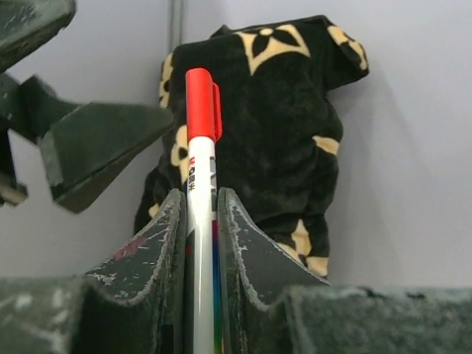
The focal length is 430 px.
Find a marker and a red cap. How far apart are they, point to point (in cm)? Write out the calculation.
Marker: pixel (203, 342), depth ≈ 10.3 cm
Red cap: pixel (203, 91), depth ≈ 17.8 cm
Gap across the image ≈ 6.9 cm
Depth gap = 17.8 - 10.3 = 7.5 cm
Distance = √(gap across the image² + depth gap²) = √(6.9² + 7.5²) = 10.2 cm
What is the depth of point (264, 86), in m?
0.692
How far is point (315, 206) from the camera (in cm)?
69.3
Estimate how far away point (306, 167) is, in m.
0.694
